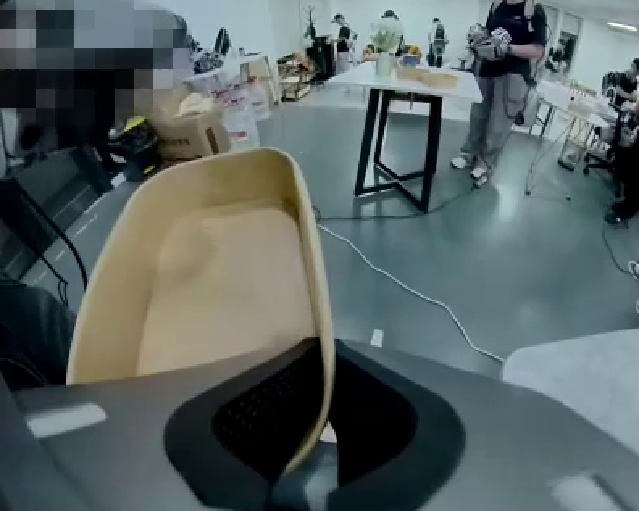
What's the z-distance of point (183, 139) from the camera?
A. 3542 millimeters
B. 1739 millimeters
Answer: B.
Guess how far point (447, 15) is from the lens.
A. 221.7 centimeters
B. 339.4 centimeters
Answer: B.
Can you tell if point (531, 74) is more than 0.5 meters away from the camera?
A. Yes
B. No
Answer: A.
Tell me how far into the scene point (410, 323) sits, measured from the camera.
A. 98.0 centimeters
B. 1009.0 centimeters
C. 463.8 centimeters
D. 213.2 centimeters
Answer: A.
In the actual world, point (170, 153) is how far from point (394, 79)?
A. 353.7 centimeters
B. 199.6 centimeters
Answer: B.
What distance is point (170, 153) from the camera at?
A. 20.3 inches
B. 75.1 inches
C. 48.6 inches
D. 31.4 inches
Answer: B.
